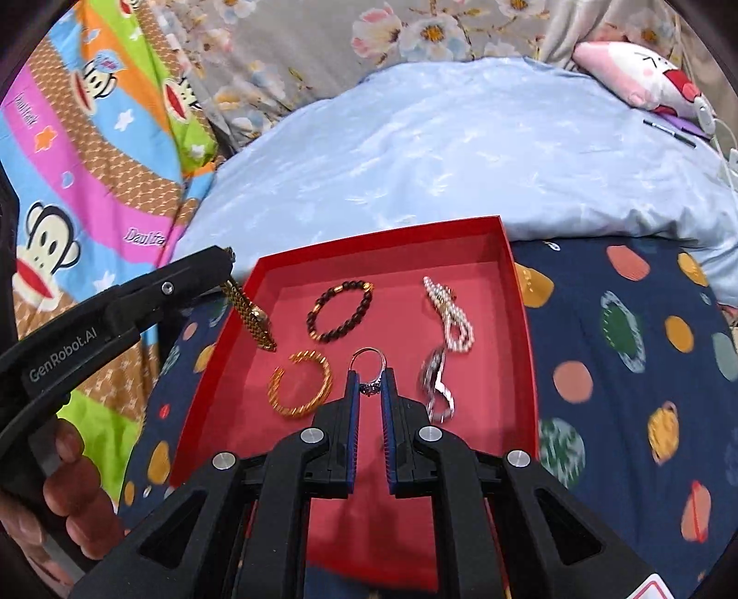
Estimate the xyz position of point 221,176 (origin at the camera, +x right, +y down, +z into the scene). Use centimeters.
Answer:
(-42.5, -38.1, 67.0)

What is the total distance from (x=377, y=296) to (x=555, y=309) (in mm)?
155

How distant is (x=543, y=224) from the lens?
21.5cm

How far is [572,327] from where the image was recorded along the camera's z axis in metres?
0.17

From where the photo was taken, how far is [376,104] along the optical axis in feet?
2.01

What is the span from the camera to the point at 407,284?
0.841 feet

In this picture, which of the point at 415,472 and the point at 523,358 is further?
the point at 523,358

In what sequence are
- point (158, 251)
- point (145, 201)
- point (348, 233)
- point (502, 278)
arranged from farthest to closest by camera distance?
point (145, 201) → point (158, 251) → point (348, 233) → point (502, 278)

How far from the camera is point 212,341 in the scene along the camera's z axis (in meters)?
0.32

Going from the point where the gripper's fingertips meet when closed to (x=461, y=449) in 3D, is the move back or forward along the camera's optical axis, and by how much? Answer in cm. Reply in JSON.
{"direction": "back", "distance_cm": 6.3}

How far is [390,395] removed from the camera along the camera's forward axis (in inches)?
3.85

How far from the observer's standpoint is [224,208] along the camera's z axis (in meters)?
0.47

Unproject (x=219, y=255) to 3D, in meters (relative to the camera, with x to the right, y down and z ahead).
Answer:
(-0.072, -0.026, 0.121)

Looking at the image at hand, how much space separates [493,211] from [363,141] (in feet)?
1.05

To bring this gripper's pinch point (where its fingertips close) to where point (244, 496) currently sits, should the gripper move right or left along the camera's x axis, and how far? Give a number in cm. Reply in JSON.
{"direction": "left", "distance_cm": 3.3}

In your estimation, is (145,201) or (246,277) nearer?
(246,277)

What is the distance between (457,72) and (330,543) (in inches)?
39.22

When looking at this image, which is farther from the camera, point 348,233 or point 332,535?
point 348,233

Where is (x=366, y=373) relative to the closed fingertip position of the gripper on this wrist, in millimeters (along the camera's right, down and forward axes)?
(-4, 12, 88)

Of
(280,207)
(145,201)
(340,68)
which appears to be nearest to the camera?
(280,207)

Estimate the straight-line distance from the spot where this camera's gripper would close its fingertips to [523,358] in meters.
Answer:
0.09

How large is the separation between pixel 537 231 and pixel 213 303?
0.41m

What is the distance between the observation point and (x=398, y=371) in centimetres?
21.0

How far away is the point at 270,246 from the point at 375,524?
0.30 metres

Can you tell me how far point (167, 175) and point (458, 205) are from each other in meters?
0.68

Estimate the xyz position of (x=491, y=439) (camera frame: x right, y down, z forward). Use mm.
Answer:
(76, 81, 155)

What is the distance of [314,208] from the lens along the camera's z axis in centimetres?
33.9
